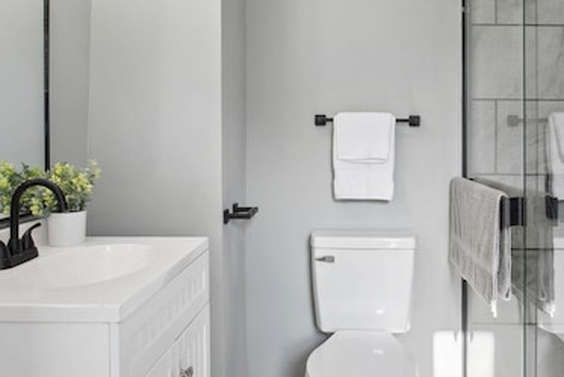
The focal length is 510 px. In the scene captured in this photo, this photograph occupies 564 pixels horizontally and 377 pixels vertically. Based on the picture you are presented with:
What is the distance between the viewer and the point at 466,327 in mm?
2191

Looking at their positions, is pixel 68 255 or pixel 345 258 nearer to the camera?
pixel 68 255

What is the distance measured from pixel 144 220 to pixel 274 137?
0.66 m

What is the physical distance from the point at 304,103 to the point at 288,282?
2.58 feet

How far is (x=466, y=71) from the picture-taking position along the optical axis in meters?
2.09

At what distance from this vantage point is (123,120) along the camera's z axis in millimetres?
1884

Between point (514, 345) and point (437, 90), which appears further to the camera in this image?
point (437, 90)

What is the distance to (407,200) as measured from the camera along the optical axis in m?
2.20

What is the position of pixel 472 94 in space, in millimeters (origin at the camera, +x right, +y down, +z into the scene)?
(794, -390, 2030)

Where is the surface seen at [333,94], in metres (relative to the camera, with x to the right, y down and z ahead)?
(0.23, -0.41, 2.21)

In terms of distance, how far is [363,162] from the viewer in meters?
2.13

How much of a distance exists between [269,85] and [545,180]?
1.27 meters

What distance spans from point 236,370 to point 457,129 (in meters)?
1.36

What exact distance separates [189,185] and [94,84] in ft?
1.64

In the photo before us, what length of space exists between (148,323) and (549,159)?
3.47ft

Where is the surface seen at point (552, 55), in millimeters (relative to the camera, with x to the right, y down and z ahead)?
(703, -345, 1236)

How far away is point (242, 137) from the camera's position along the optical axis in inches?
86.9

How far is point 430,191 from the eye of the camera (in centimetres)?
219

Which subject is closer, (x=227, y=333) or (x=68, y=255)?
(x=68, y=255)

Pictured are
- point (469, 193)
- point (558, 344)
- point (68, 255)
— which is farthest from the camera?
point (469, 193)

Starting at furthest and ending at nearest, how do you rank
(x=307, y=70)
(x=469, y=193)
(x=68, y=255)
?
(x=307, y=70) → (x=469, y=193) → (x=68, y=255)

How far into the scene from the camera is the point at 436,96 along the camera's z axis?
214 cm

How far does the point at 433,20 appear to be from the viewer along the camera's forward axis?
2114 mm
